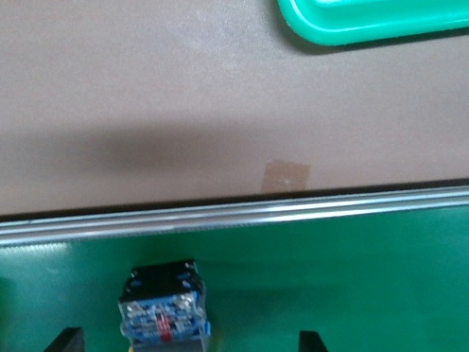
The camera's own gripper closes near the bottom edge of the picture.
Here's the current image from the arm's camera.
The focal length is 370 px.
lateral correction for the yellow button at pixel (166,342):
Left by 1.7 centimeters.
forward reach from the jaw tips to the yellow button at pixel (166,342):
2.9 centimeters.
